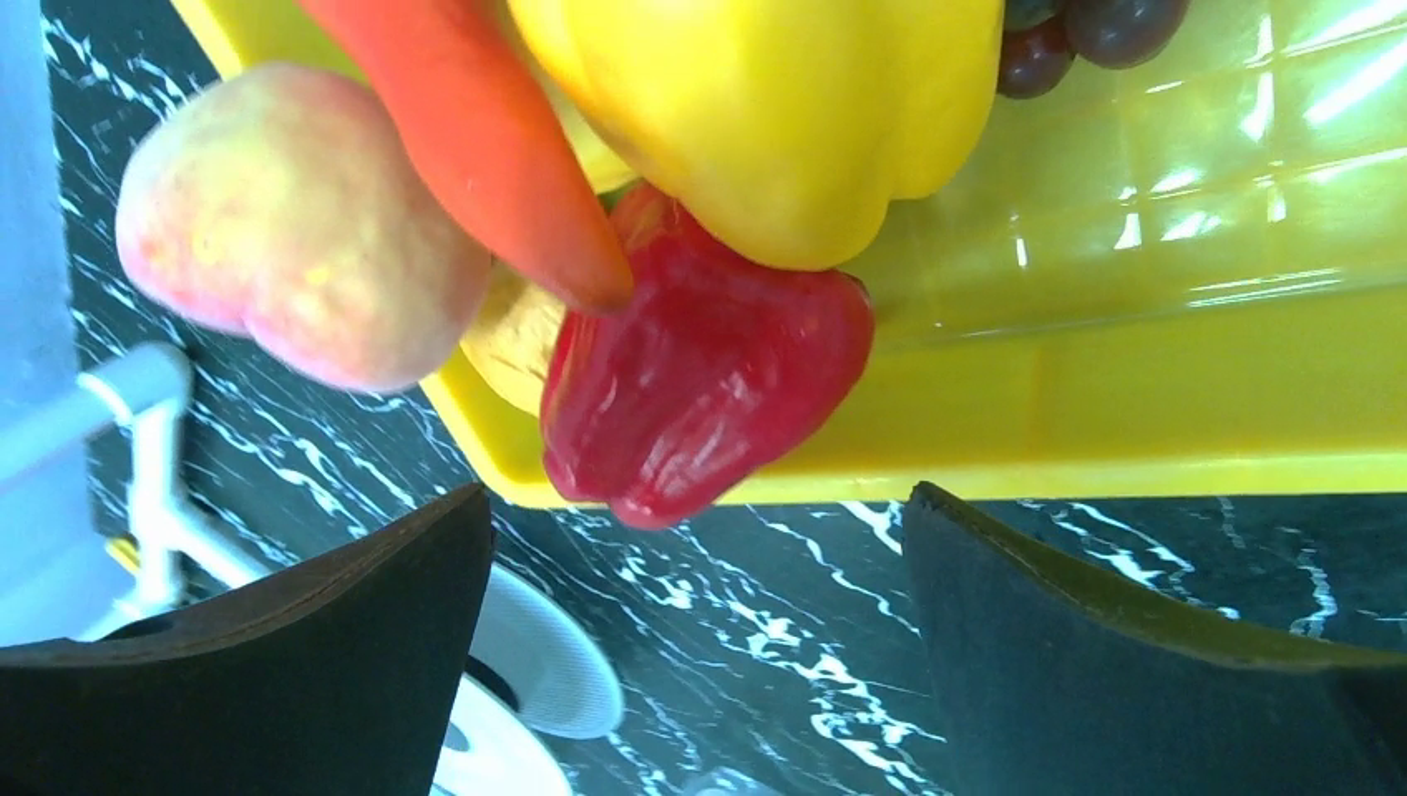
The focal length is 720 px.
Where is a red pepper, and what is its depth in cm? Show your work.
Pixel: (701, 380)
Edges: (565, 322), (810, 433)
Size in pixels = sqrt((810 - 565)^2 + (433 - 322)^2) = 269 px
Actual size ≈ 6.2 cm
Distance from the camera = focal length * actual size / size in pixels = 720 * 6.2 / 269 = 16.6 cm
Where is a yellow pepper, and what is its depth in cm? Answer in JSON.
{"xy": [793, 108], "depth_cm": 10.3}
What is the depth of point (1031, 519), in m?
0.253
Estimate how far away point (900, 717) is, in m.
0.353
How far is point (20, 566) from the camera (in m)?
0.659
